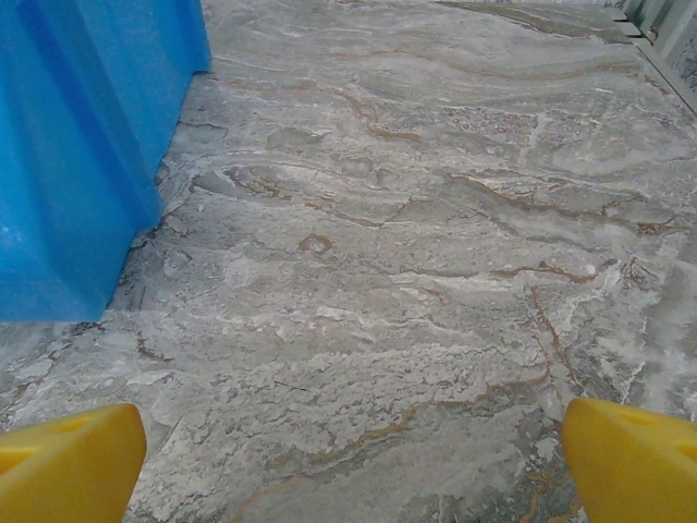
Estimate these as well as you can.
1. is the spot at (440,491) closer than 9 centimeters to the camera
no
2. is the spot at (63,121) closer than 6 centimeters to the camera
no
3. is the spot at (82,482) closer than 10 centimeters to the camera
yes
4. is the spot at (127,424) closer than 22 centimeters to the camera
yes
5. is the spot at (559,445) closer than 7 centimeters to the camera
no
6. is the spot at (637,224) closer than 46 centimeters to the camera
yes
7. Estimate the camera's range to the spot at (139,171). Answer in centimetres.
17.8 centimeters
